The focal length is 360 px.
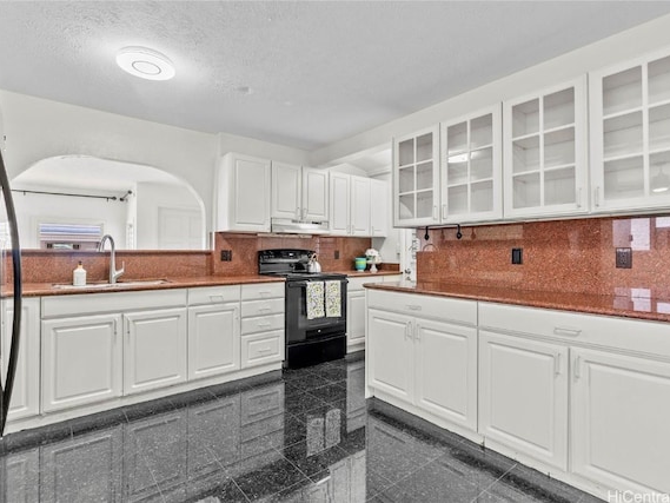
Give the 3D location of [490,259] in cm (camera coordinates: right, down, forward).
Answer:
(117, 6, 274)

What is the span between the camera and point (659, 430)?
4.94ft

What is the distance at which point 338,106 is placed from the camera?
122 inches

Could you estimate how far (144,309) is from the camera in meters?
2.68

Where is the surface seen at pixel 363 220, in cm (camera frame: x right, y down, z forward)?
(36, -40, 466)

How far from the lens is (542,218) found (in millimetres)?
2237

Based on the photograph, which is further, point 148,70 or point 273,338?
point 273,338

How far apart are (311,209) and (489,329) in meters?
2.54

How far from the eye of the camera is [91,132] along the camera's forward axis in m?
3.05

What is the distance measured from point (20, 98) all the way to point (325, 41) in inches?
96.7

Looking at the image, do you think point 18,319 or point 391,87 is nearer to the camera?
point 18,319

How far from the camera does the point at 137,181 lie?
5.86 meters

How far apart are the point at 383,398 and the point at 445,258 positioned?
4.04ft

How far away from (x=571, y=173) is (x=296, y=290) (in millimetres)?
2416

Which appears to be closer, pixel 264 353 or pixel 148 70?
pixel 148 70

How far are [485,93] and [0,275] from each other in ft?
9.63

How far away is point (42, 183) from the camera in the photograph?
5.68m

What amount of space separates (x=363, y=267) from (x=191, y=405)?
2.77m

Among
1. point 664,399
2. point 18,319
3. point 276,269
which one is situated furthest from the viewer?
point 276,269

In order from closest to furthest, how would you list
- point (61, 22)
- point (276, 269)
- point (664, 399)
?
point (664, 399) → point (61, 22) → point (276, 269)

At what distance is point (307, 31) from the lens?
202cm

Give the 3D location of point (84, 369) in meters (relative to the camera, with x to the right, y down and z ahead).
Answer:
(-1.72, 0.81, 2.43)

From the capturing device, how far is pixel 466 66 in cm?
241
